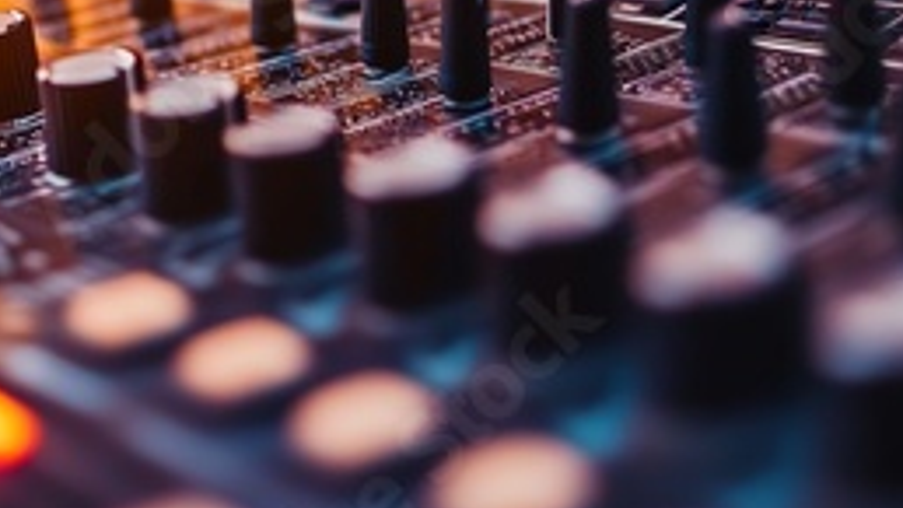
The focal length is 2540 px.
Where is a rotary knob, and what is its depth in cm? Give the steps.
Location: (89, 113)
Edges: (85, 180), (92, 50)
Apparent size = √((92 - 85)² + (180 - 50)²) = 130 px
Actual size ≈ 1.6 cm
Distance = focal length × actual size / apparent size = 2540 × 1.6 / 130 = 31.3 cm
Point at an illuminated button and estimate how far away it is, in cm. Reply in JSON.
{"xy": [512, 492], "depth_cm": 22.6}
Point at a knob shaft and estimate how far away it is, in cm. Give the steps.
Location: (418, 222)
Edges: (411, 310), (418, 141)
Apparent size = √((418 - 411)² + (310 - 141)²) = 169 px
Actual size ≈ 1.7 cm
Distance = focal length × actual size / apparent size = 2540 × 1.7 / 169 = 25.6 cm
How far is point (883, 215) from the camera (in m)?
0.267
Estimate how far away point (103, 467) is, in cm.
23.9
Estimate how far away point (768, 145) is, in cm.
28.9
